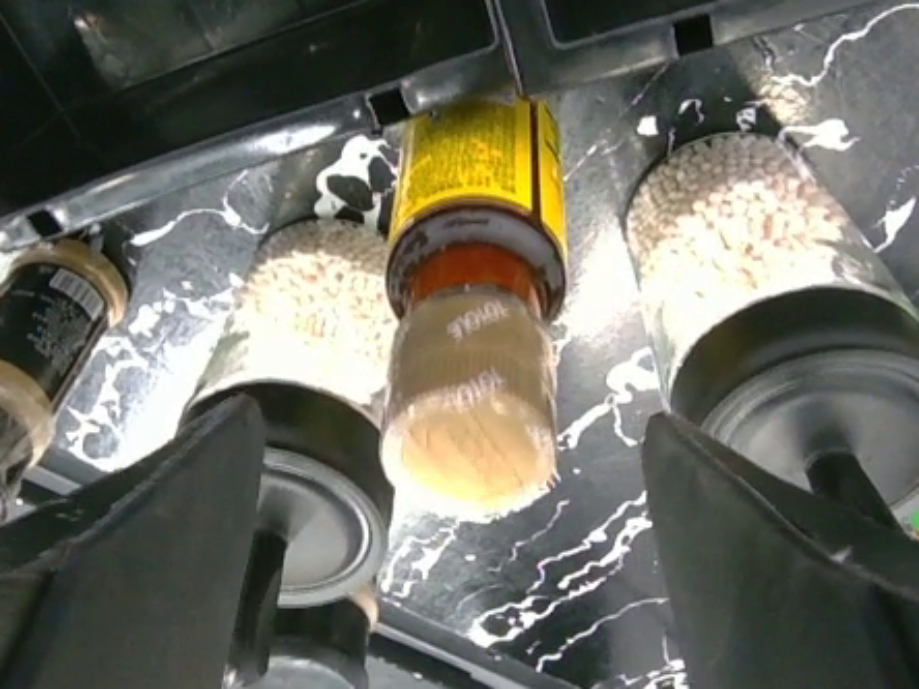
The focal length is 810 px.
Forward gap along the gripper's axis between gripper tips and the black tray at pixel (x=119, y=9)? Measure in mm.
139 millimetres
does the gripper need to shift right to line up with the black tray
no
